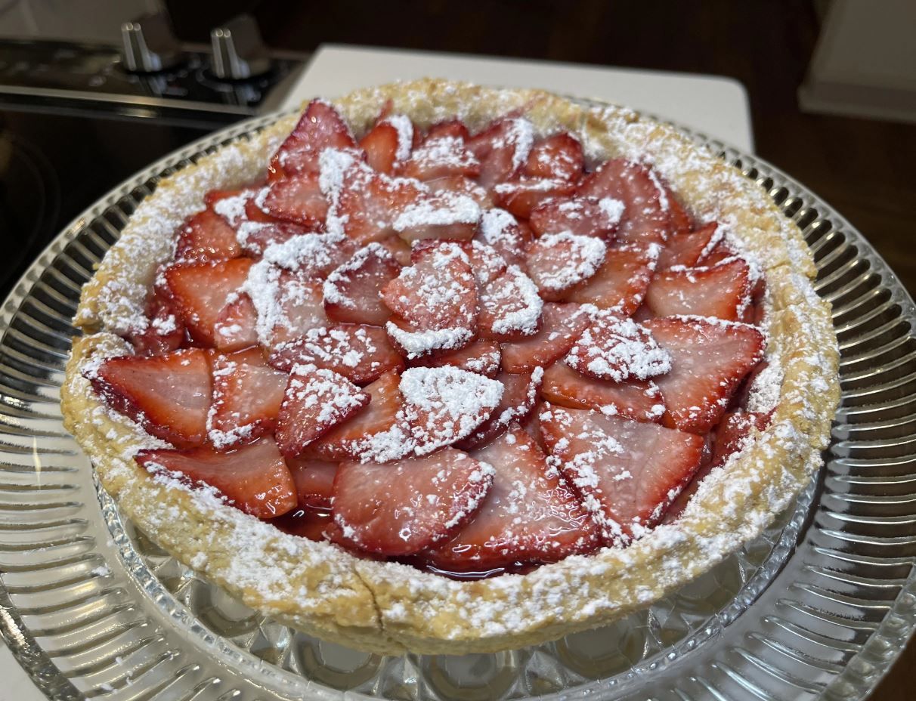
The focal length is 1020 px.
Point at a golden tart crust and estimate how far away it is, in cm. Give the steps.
Position in the image: (407, 591)
Endpoints: (89, 453), (837, 365)
Span in the image = sqrt((837 - 89)^2 + (453 - 365)^2) = 753 px
Real span: about 22.7 cm
Depth = focal length * real span / span in the image = 1020 * 22.7 / 753 = 30.7 cm
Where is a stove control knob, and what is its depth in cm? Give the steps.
Position in the image: (238, 50)
Endpoints: (233, 17), (245, 78)
Span in the image = sqrt((245 - 233)^2 + (78 - 17)^2) = 62 px
Real span: about 3.4 cm
Depth = focal length * real span / span in the image = 1020 * 3.4 / 62 = 55.9 cm
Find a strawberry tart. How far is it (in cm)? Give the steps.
Position in the image: (453, 365)
Endpoints: (68, 376), (837, 354)
Span in the image = sqrt((837 - 68)^2 + (376 - 354)^2) = 769 px
Real span: about 25.4 cm
Depth = focal length * real span / span in the image = 1020 * 25.4 / 769 = 33.7 cm
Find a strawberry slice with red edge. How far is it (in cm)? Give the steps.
Position in the image: (519, 513)
Endpoints: (448, 569), (560, 478)
Span in the image = sqrt((560 - 448)^2 + (569 - 478)^2) = 144 px
Real span: about 4.3 cm
Depth = focal length * real span / span in the image = 1020 * 4.3 / 144 = 30.5 cm
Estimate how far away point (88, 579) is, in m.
0.320
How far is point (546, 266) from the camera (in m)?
0.367
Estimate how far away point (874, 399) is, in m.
0.356
